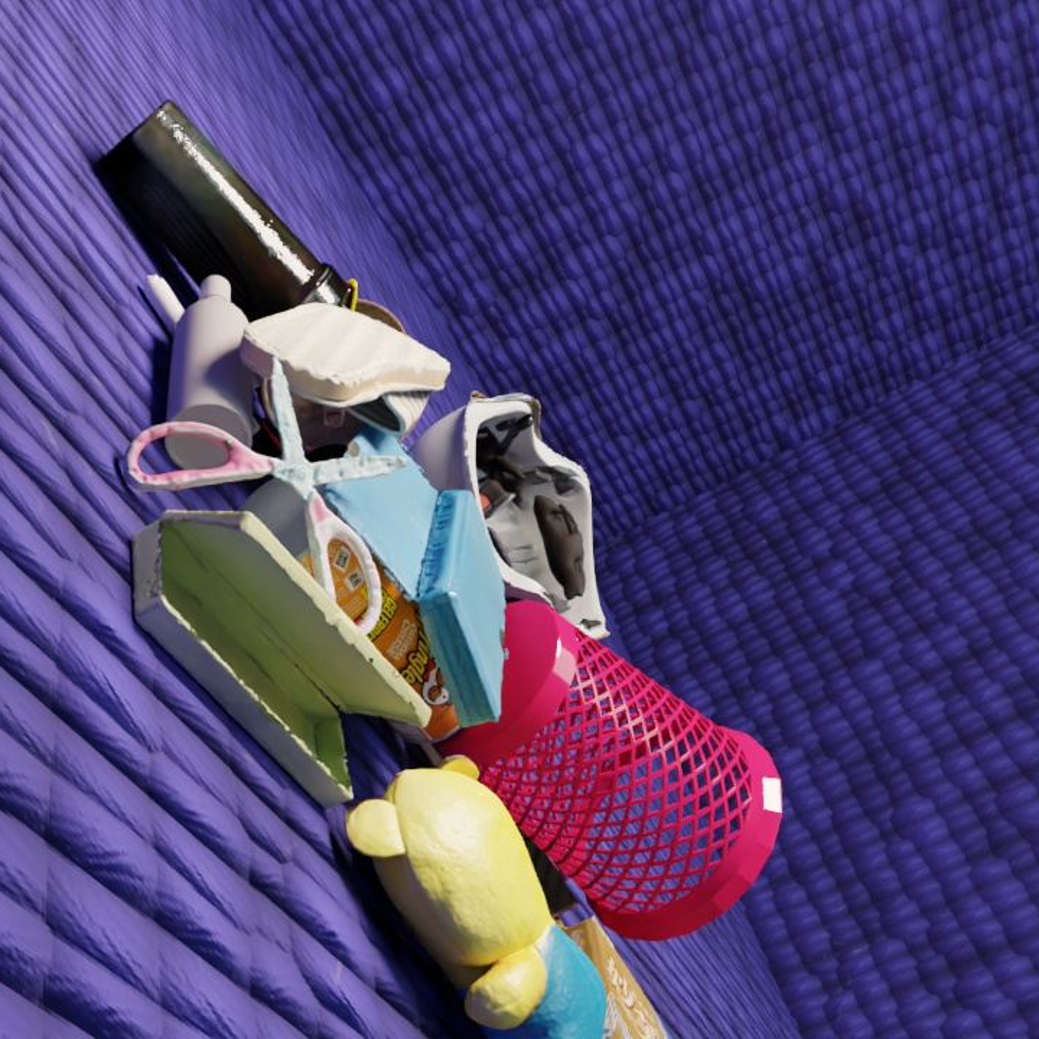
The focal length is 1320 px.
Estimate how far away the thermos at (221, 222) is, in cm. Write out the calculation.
Edges: (154, 110), (338, 304)
Physical size across the line of sight ≈ 20.2 cm
Size in the image = √((338 - 154)² + (304 - 110)²) = 267 px
Distance = focal length · physical size / size in the image = 1320 · 20.2 / 267 = 99.9 cm
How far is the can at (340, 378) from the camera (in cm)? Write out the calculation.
Edges: (241, 358), (439, 358)
Physical size across the line of sight ≈ 16.0 cm
Size in the image = 439 - 241 = 198 px
Distance = focal length · physical size / size in the image = 1320 · 16.0 / 198 = 106.7 cm
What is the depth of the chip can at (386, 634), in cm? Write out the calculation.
Edges: (274, 480), (453, 732)
Physical size across the line of sight ≈ 20.2 cm
Size in the image = √((453 - 274)² + (732 - 480)²) = 309 px
Distance = focal length · physical size / size in the image = 1320 · 20.2 / 309 = 86.3 cm
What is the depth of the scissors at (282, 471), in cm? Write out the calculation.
Edges: (128, 447), (381, 609)
Physical size across the line of sight ≈ 16.6 cm
Size in the image = √((381 - 128)² + (609 - 447)²) = 300 px
Distance = focal length · physical size / size in the image = 1320 · 16.6 / 300 = 73.0 cm
